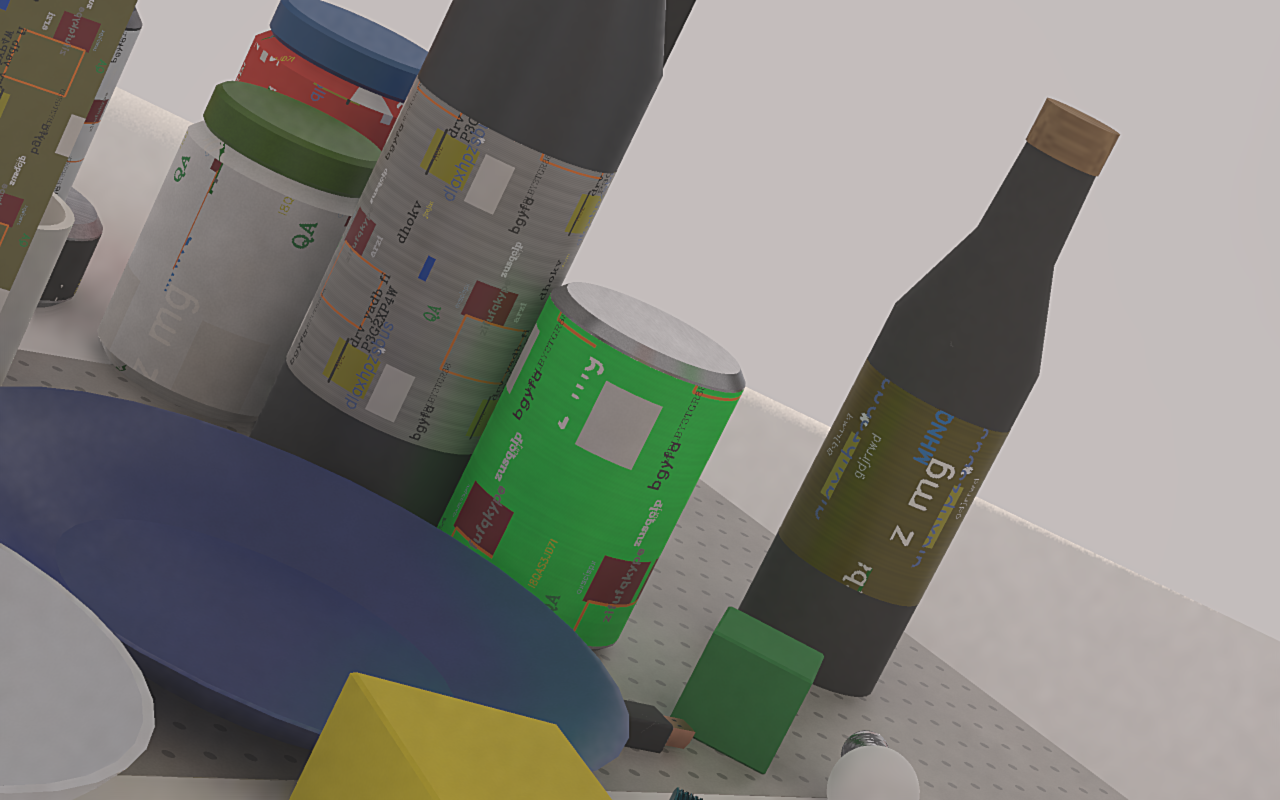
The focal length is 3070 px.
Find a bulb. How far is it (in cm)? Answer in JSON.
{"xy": [871, 771], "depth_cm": 100.0}
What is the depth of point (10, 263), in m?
0.826
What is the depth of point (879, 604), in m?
1.141
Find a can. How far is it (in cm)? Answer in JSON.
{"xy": [594, 453], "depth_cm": 102.3}
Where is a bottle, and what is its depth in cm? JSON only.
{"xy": [927, 418], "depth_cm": 112.1}
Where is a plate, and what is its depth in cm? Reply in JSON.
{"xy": [276, 575], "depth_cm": 97.6}
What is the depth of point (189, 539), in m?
0.970
